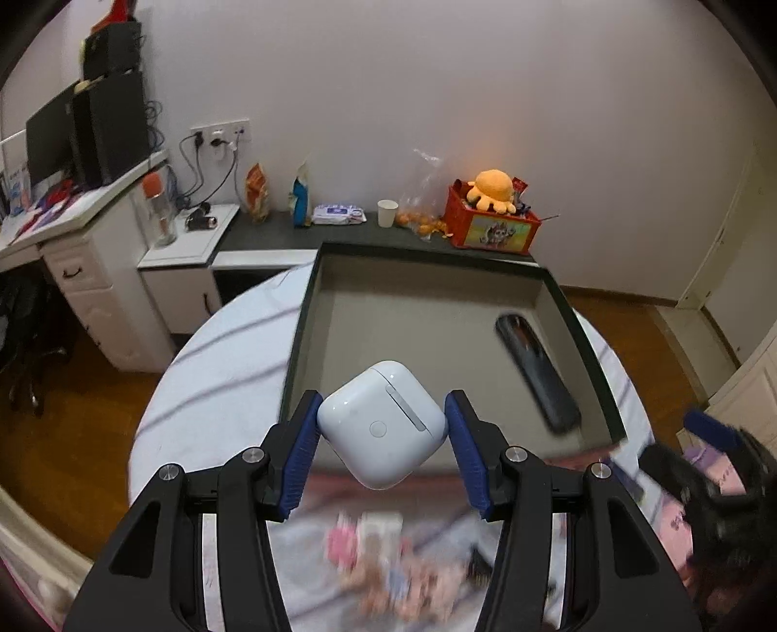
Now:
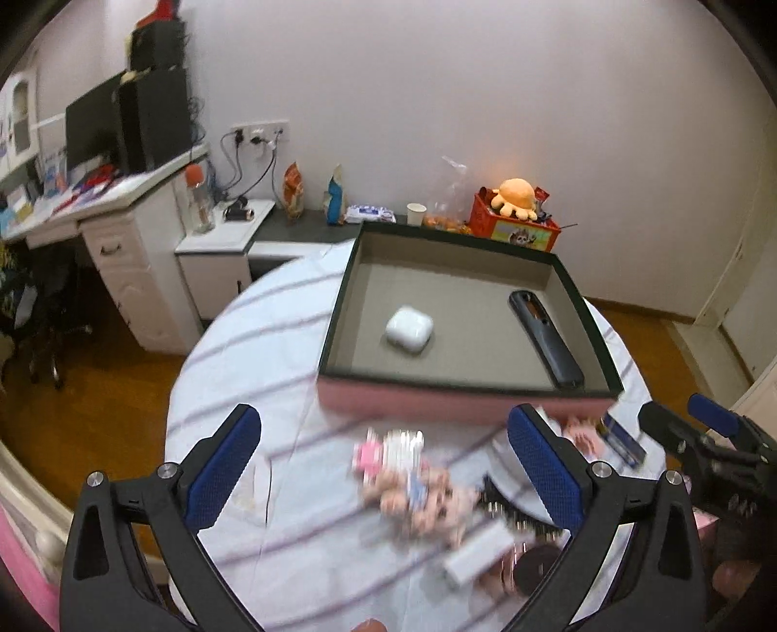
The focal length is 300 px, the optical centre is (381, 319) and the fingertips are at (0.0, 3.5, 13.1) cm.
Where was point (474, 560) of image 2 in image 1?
out of view
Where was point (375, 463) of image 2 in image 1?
[349, 553]
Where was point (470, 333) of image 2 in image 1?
[452, 375]
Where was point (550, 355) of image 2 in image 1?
[543, 393]
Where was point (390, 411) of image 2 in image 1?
[362, 490]
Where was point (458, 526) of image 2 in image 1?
[444, 610]
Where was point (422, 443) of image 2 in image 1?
[400, 526]
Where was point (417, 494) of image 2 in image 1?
[399, 588]
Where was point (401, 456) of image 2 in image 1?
[378, 546]
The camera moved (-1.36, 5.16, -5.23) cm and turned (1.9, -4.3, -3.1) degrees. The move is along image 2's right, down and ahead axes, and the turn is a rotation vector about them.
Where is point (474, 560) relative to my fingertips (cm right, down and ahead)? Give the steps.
Same point in image 1: out of view, so can't triangulate
Depth ≈ 13.7 cm
Right of the camera ≈ 5.9 cm
Down from the camera ≈ 15.2 cm
From the fingertips = (right, down, depth) − fingertips = (5.9, 15.2, 13.7) − (0.0, 3.5, 13.1) = (5.9, 11.7, 0.6) cm
Would closing now pinch that exact spot? no
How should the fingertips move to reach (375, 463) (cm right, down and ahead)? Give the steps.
Same point in image 1: (349, 553)
Lens distortion: too large to triangulate
Depth ≈ 19.9 cm
Right of the camera ≈ -0.4 cm
Down from the camera ≈ 10.3 cm
From the fingertips = (right, down, depth) − fingertips = (-0.4, 10.3, 19.9) − (0.0, 3.5, 13.1) = (-0.4, 6.8, 6.8) cm
Would closing now pinch that exact spot? no
